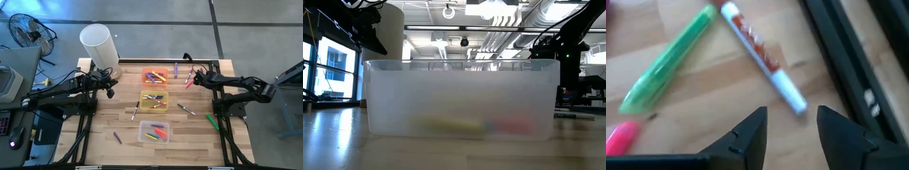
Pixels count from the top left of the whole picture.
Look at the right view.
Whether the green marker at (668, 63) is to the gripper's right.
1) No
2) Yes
1)
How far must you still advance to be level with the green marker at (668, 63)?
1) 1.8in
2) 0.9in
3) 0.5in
2)
